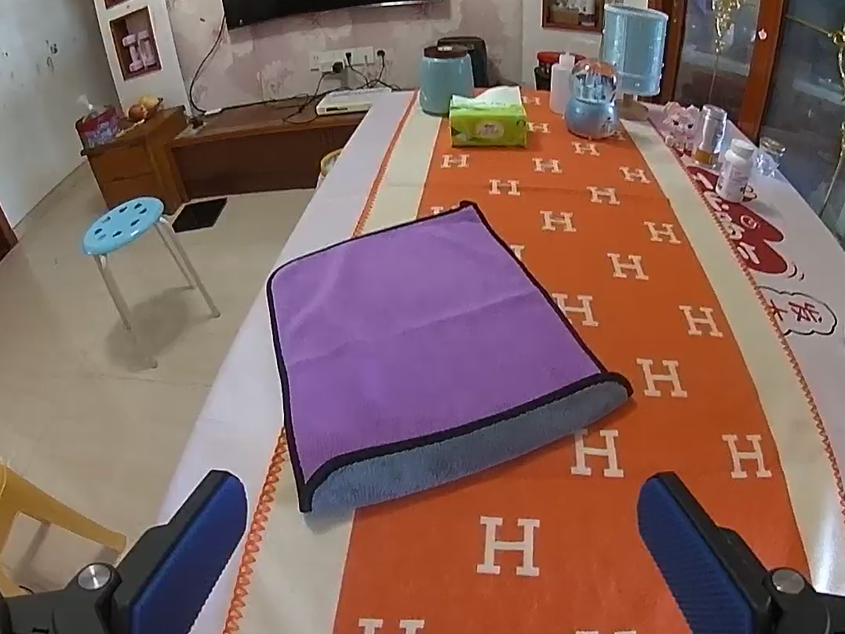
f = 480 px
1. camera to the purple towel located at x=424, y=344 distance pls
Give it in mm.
Roughly 470 mm.
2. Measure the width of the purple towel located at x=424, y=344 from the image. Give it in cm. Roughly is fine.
It's about 29 cm across.
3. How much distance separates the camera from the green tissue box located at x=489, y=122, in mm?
Its depth is about 761 mm.
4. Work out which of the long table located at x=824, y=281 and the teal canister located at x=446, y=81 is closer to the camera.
the long table
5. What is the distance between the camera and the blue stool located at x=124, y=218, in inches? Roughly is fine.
About 52 in from the camera.
